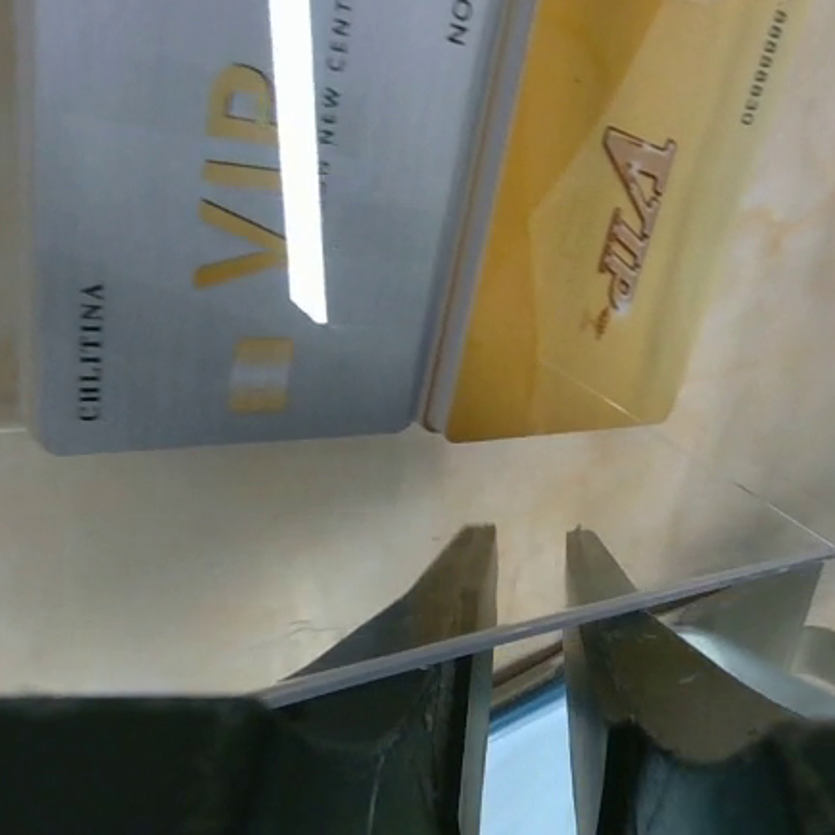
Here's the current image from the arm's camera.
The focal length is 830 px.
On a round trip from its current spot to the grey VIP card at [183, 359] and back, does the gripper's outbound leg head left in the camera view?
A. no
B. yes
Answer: B
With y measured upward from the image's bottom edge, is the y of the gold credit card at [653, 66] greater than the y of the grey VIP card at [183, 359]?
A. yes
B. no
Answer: A
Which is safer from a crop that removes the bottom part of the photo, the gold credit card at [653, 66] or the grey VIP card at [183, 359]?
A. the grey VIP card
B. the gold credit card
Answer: B
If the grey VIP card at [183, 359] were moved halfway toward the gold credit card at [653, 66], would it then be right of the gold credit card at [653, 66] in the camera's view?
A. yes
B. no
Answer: B
